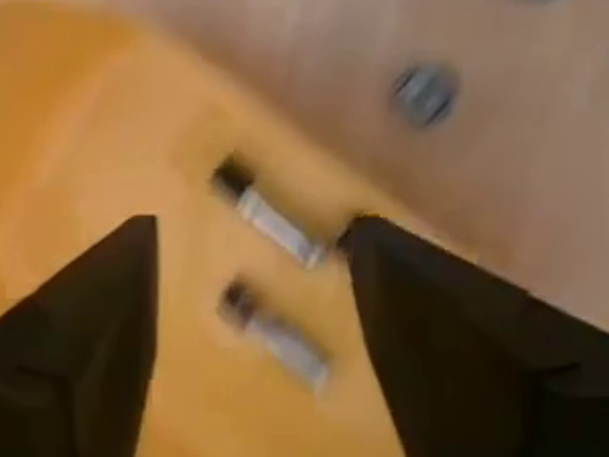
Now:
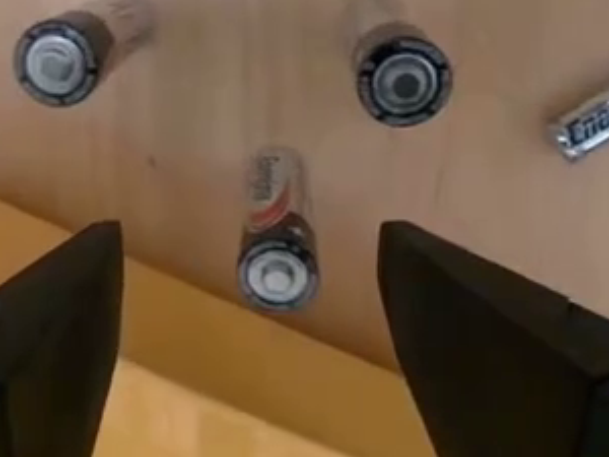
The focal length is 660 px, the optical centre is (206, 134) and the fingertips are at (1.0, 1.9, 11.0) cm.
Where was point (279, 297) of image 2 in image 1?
[424, 101]
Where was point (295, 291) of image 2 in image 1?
[435, 102]
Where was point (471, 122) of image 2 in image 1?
[583, 65]
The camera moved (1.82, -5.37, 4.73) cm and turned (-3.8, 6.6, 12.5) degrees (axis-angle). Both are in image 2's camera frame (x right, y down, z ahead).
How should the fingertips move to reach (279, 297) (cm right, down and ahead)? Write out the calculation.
In image 1: (424, 101)
Lens distortion: small
With the camera's turn undone = (424, 101) rotated by (3.8, -6.6, -12.5) degrees = (328, 21)
Disparity in y = 21 − 297 = -276 px
Pixels from centre = 21 − 134 = -113 px
Depth = (focal length × move down − pixels from centre × move ahead) / disparity = (660 × (-5.37) − (-113) × 4.73) / (-276) = (-3544.2 − (-534.49)) / (-276) = -3009.71 / (-276) = 10.9 cm
Right of the camera = (x − centre x) × depth / focal length = (279 − 206) × 10.9 / 660 = 1.2 cm
Down from the camera = (y − centre y) × depth / focal length = (297 − 134) × 10.9 / 660 = 2.7 cm
From the fingertips = (right, down, depth) − fingertips = (1.2, 2.7, 10.9) − (1.0, 1.9, 11.0) = (0.2, 0.8, -0.1) cm
Would closing now pinch that exact spot? yes
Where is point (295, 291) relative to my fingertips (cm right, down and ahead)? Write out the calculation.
In image 1: (435, 102)
Lens distortion: small
With the camera's turn undone = (435, 102) rotated by (3.8, -6.6, -12.5) degrees = (338, 20)
Disparity in y = 20 − 291 = -271 px
Pixels from centre = 20 − 134 = -114 px
Depth = (focal length × move down − pixels from centre × move ahead) / disparity = (660 × (-5.37) − (-114) × 4.73) / (-271) = (-3544.2 − (-539.22)) / (-271) = -3004.98 / (-271) = 11.1 cm
Right of the camera = (x − centre x) × depth / focal length = (295 − 206) × 11.1 / 660 = 1.5 cm
Down from the camera = (y − centre y) × depth / focal length = (291 − 134) × 11.1 / 660 = 2.6 cm
From the fingertips = (right, down, depth) − fingertips = (1.5, 2.6, 11.1) − (1.0, 1.9, 11.0) = (0.5, 0.7, 0.1) cm
Would closing now pinch that exact spot? yes
